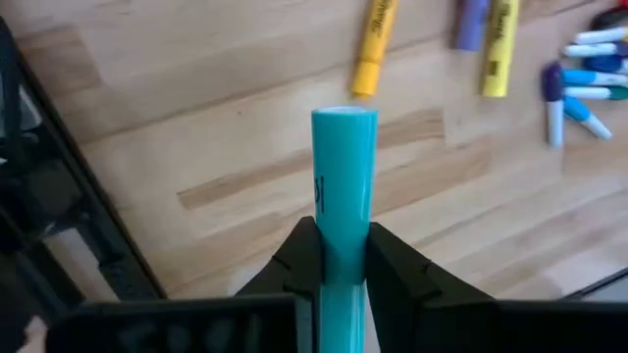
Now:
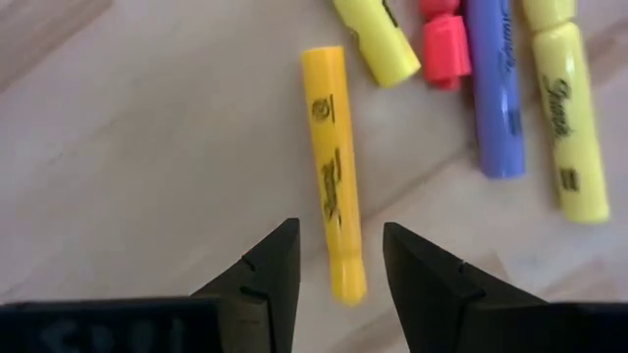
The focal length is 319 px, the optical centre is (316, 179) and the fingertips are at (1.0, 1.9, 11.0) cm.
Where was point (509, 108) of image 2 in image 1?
[484, 6]
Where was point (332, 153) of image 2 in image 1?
out of view
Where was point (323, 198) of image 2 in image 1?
[374, 14]
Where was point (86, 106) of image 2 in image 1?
out of view
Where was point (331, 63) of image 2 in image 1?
out of view
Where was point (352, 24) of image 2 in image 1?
out of view
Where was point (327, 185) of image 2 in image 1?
[381, 7]
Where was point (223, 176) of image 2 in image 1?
out of view
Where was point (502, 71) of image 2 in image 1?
out of view
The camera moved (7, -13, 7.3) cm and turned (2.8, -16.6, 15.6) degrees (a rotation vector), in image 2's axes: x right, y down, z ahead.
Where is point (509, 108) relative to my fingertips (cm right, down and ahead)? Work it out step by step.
In image 1: (484, 6)
Lens distortion: small
With the camera's turn undone = (484, 6) rotated by (-2.8, 16.6, -15.6) degrees = (551, -65)
Disparity in y = -65 - 108 = -173 px
Pixels from centre = -65 - 179 = -244 px
Depth = (focal length * move down - pixels from centre * move ahead) / disparity = (319 * (-13) - (-244) * 7.3) / (-173) = (-4147 - (-1781.2)) / (-173) = -2365.8 / (-173) = 13.7 cm
Right of the camera = (x - centre x) * depth / focal length = (509 - 316) * 13.7 / 319 = 8.3 cm
Down from the camera = (y - centre y) * depth / focal length = (108 - 179) * 13.7 / 319 = -3.0 cm
Offset = (right, down, depth) - fingertips = (8.3, -3.0, 13.7) - (1.0, 1.9, 11.0) = (7.3, -4.9, 2.7) cm
Between the fingers? no
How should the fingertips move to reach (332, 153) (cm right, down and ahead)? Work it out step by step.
In image 1: out of view, so can't triangulate
Estimated depth ~ 13.3 cm
Right of the camera = (x - centre x) * depth / focal length = (332 - 316) * 13.3 / 319 = 0.7 cm
Down from the camera = (y - centre y) * depth / focal length = (153 - 179) * 13.3 / 319 = -1.1 cm
Offset = (right, down, depth) - fingertips = (0.7, -1.1, 13.3) - (1.0, 1.9, 11.0) = (-0.3, -3.0, 2.3) cm
Between the fingers? no
